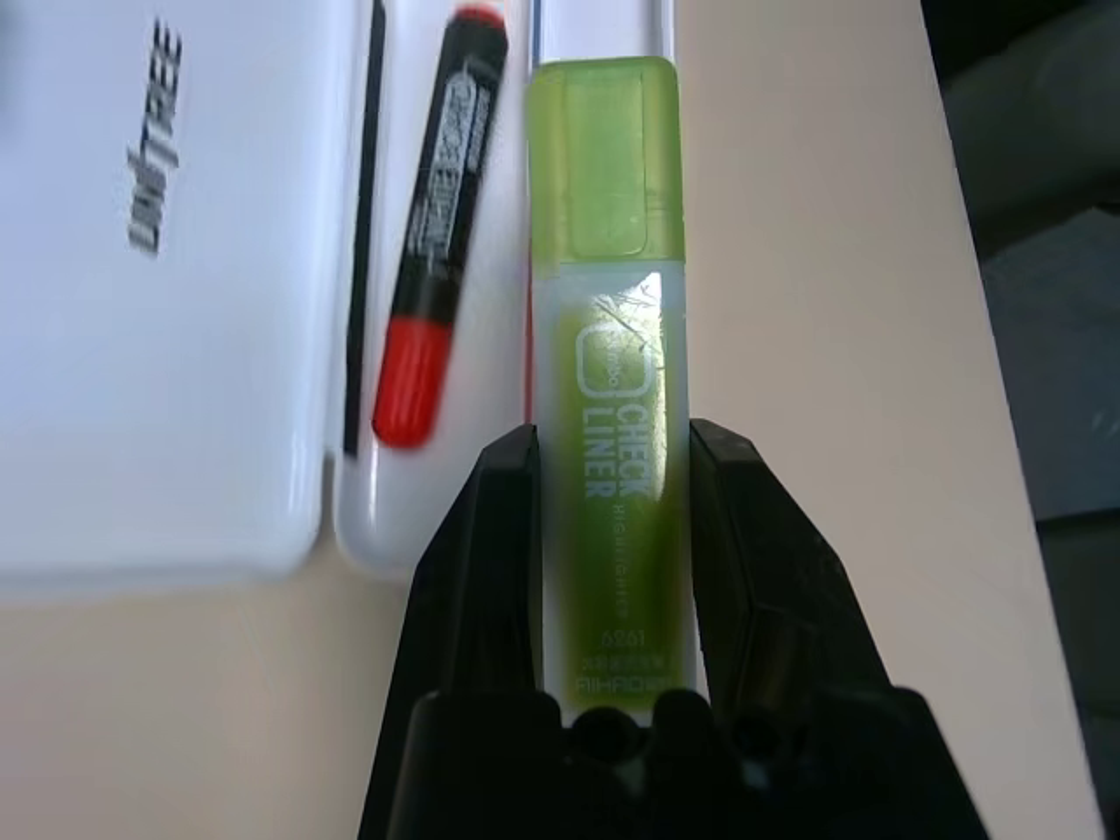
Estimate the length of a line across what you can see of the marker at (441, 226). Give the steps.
Physical size ≈ 1.6 cm
Edges: (408, 221), (469, 232)
Size in the image = √((469 - 408)² + (232 - 221)²) = 62 px
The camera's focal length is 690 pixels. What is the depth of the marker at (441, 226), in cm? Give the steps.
Distance = focal length · physical size / size in the image = 690 · 1.6 / 62 = 17.8 cm
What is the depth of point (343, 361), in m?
0.179
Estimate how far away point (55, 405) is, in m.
0.128
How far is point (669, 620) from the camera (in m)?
0.111
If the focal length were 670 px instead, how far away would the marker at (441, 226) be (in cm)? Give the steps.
Distance = focal length · physical size / size in the image = 670 · 1.6 / 62 = 17.3 cm
